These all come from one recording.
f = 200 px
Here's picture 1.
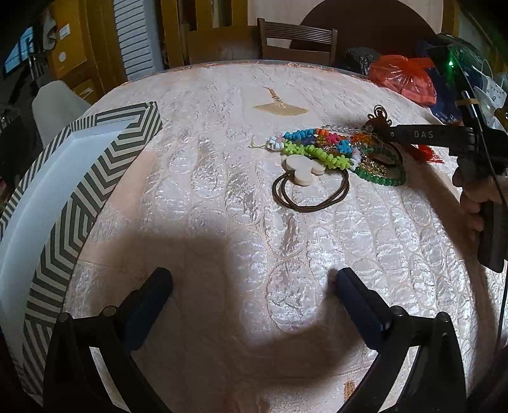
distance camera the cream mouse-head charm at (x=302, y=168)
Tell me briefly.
Around 158 millimeters.

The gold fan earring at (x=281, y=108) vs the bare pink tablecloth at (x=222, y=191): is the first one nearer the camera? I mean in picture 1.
No

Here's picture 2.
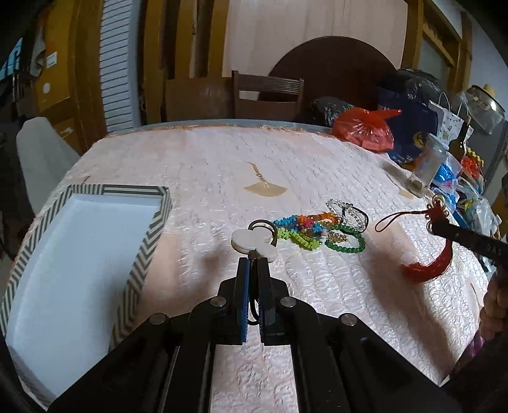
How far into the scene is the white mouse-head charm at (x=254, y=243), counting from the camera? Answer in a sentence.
It's roughly 146 millimeters from the lens.

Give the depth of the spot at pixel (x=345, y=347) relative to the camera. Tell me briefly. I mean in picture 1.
Around 84 millimeters.

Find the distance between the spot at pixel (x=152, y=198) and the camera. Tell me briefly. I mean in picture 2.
Around 258 millimeters.

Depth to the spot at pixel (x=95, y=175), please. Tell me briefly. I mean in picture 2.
Approximately 323 millimeters.

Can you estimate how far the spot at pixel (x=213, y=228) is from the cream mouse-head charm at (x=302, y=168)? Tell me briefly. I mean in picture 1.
Around 87 millimeters, point to point.

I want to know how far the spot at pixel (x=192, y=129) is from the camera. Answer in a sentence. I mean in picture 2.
The camera is 516 millimeters from the spot at pixel (x=192, y=129).

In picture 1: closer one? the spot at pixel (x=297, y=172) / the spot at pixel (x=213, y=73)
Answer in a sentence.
It's the spot at pixel (x=297, y=172).

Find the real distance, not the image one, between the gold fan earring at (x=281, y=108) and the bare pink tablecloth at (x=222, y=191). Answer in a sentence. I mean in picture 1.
I'd say 166 millimeters.

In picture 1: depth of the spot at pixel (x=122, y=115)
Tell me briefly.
Roughly 194 millimeters from the viewpoint.

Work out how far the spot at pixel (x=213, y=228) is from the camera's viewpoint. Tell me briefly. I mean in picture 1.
Around 131 millimeters.

